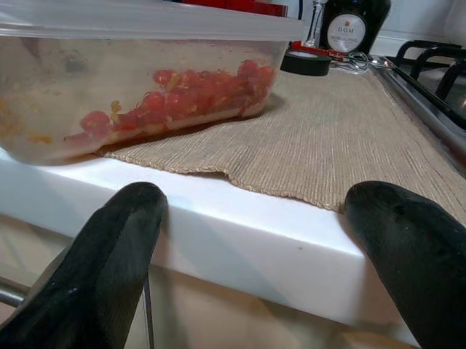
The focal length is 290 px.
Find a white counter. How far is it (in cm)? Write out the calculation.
Pixel: (240, 239)
Edges: (188, 274), (218, 179)
Apparent span = √((218 − 188)² + (274 − 179)²) = 100 px
Real span ≈ 4.0 cm
Distance from the camera = focal length × real span ÷ apparent span = 290 × 4.0 ÷ 100 = 11.6 cm
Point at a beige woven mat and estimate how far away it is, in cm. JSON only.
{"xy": [343, 146], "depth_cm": 16.7}
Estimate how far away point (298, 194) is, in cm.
11.6
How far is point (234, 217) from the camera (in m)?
0.11
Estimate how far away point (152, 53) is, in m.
0.13
